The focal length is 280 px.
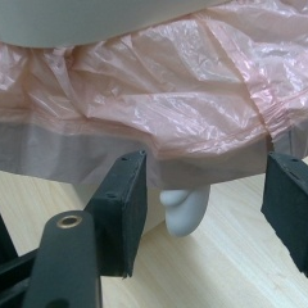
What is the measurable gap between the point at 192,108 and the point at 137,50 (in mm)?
35

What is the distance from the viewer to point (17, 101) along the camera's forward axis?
0.127 metres

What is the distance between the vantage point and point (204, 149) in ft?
0.382

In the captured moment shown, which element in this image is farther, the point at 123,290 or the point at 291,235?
the point at 123,290

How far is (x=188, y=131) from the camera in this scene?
11.8cm

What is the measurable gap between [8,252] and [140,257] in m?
0.230

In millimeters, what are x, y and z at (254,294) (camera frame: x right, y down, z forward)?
(109, 152, 291)

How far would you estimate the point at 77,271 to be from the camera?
5.4 cm

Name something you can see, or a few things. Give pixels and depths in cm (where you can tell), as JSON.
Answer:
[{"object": "pink plastic bag", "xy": [180, 82], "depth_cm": 12.7}, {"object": "wooden table", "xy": [218, 263], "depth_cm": 31.8}, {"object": "white bin", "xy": [80, 18]}]

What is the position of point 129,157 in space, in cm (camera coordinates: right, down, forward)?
(-0.8, 0.1, 9.4)

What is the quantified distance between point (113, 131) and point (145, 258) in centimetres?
25.1

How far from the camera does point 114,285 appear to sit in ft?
1.003

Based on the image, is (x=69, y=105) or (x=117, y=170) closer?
(x=117, y=170)

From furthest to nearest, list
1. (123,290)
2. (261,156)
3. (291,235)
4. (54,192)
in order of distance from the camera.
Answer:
1. (54,192)
2. (123,290)
3. (261,156)
4. (291,235)

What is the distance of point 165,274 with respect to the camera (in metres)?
0.312

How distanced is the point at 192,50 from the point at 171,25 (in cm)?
1.5

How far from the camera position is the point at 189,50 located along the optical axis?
12.5 cm

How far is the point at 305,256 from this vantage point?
2.76 inches
